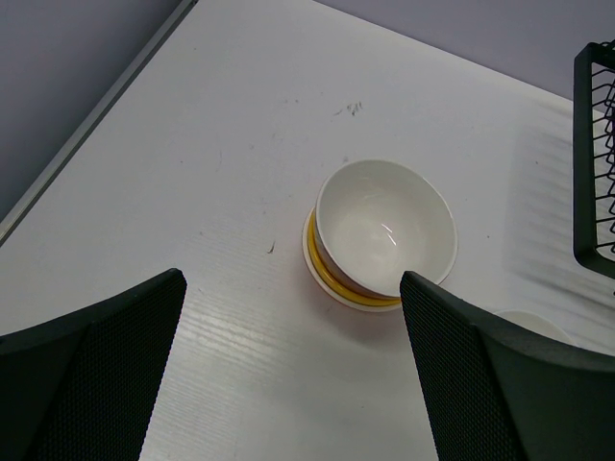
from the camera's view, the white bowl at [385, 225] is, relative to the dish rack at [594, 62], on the left.
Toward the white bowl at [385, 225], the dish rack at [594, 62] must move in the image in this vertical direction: down.
